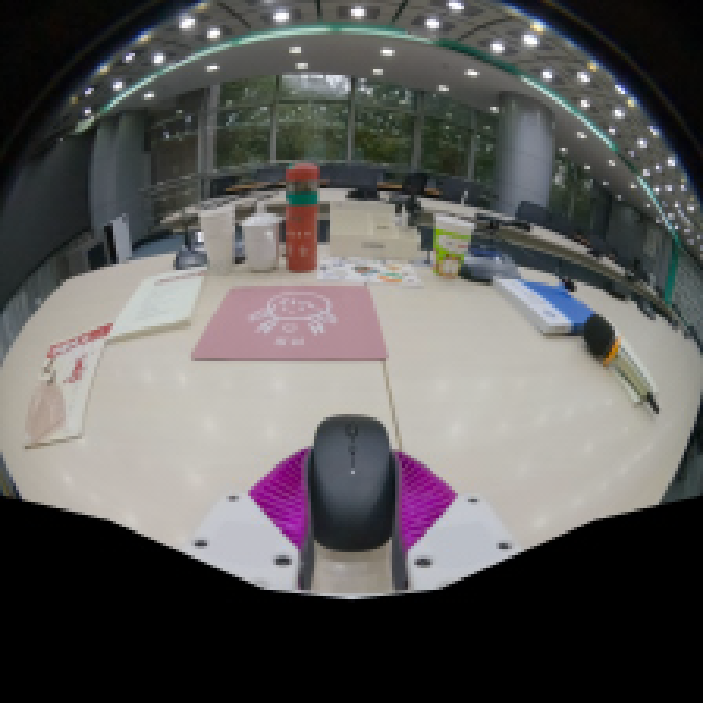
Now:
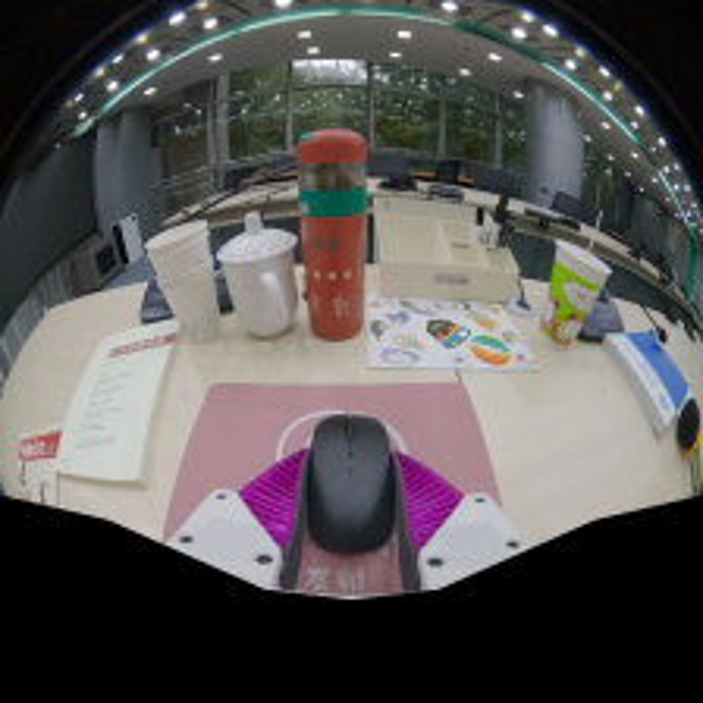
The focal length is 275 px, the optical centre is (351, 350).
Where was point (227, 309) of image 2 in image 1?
[239, 260]
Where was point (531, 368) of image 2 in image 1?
[417, 286]
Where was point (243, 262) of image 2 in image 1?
[254, 226]
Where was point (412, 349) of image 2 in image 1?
[342, 275]
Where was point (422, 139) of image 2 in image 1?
[400, 152]
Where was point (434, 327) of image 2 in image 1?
[357, 268]
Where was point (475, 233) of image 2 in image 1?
[394, 220]
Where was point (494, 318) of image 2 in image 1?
[399, 266]
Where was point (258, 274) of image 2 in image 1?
[263, 232]
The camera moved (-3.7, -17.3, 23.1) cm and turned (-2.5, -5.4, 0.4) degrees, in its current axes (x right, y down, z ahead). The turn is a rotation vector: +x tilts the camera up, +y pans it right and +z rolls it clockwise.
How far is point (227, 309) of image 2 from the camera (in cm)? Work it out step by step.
Same point in image 1: (239, 260)
Lens distortion: too large to triangulate
Estimated depth ≈ 36.2 cm
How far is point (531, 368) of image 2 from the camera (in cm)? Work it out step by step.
Same point in image 1: (417, 286)
Lens distortion: too large to triangulate
Estimated depth ≈ 27.4 cm
